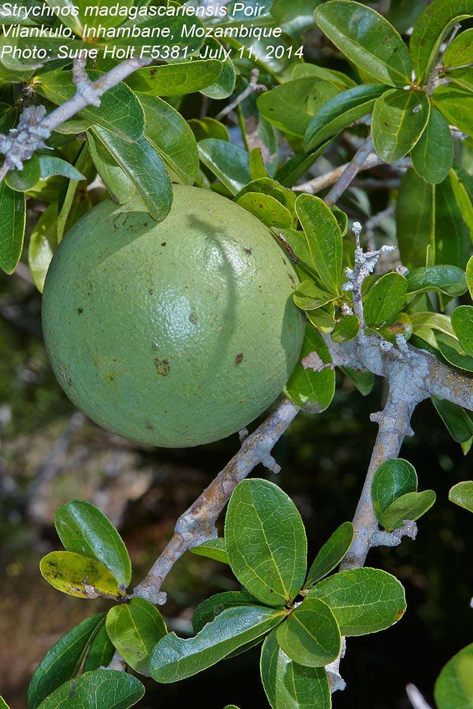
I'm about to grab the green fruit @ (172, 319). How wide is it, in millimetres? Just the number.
90

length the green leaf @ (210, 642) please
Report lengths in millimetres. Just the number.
48

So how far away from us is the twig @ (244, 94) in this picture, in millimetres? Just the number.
483

